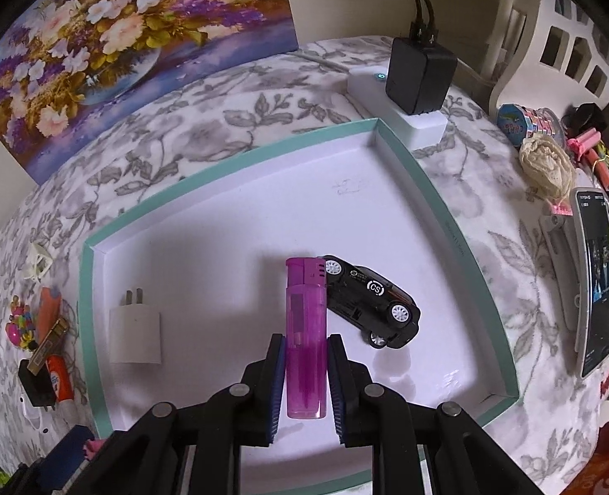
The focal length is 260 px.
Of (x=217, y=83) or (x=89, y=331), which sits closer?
(x=89, y=331)

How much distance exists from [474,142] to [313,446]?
31.0 cm

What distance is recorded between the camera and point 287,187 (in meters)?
0.20

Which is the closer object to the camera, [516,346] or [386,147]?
[516,346]

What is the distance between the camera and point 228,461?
0.04 m

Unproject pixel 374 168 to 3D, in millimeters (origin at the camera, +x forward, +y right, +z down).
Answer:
(202, 58, -67)

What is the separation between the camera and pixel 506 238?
167 millimetres

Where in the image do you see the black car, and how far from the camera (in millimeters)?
(375,301), 128 millimeters

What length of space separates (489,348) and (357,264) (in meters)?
0.11

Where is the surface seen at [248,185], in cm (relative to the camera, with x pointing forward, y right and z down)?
(20.7, -4.6, -5.3)

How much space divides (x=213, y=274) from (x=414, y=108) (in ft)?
0.69

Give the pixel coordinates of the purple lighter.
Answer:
(305, 309)

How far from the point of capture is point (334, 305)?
5.62 inches

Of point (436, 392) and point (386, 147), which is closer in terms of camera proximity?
point (436, 392)

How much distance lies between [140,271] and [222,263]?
0.08 metres

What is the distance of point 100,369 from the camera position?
0.14 meters

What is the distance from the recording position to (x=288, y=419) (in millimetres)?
133

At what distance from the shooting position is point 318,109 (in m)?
0.24

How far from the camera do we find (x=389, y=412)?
0.204 ft
